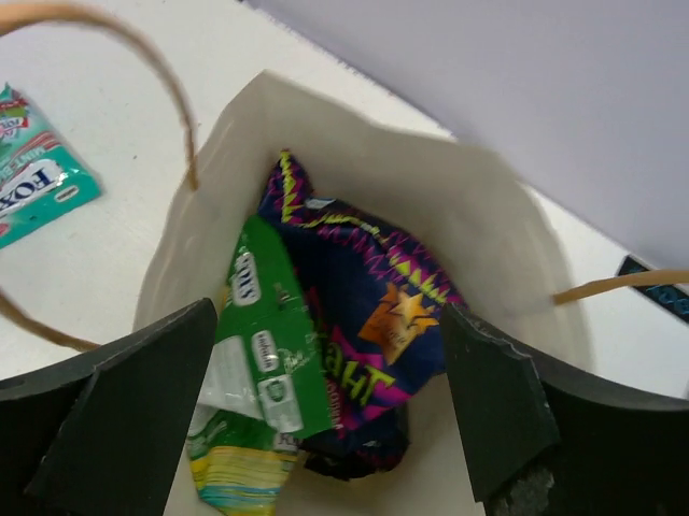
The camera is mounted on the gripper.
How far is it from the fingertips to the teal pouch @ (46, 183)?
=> approx. 419 millimetres
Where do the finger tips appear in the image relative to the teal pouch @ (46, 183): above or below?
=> below
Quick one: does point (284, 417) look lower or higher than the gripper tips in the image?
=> lower
